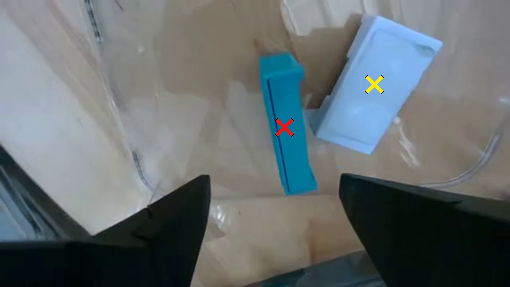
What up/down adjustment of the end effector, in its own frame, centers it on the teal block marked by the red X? I'd say 2.3 cm up.
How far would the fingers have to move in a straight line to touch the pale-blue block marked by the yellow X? It measures 6.7 cm.
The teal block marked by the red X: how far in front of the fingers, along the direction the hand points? 1.0 cm from the fingertips.
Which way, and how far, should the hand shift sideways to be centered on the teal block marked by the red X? Maybe 0.3 cm to the right.
